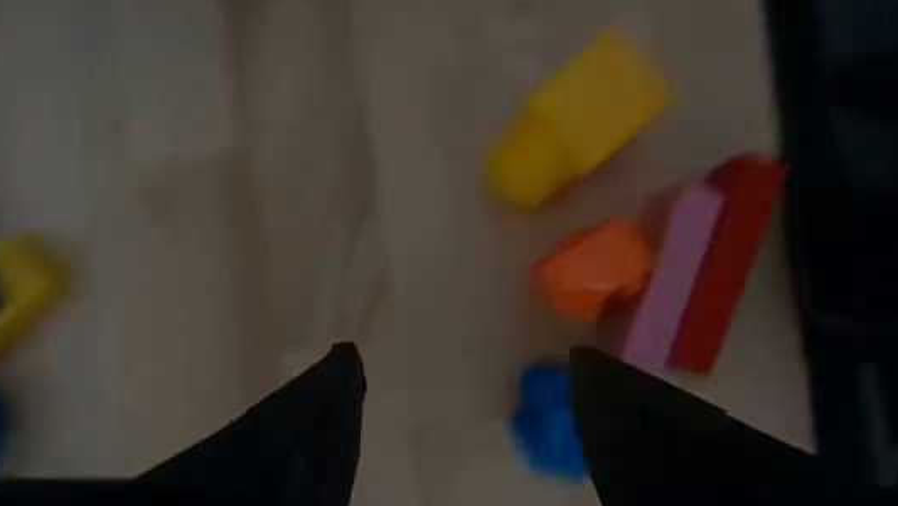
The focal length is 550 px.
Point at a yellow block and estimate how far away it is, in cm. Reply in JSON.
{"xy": [577, 118], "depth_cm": 17.8}
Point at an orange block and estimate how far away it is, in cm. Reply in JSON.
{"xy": [595, 269], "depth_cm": 18.1}
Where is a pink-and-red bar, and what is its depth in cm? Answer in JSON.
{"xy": [703, 267], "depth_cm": 18.5}
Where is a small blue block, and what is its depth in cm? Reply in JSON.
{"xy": [551, 417], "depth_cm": 17.6}
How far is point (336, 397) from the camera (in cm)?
8.1
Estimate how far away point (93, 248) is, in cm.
21.5
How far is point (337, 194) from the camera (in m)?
0.211
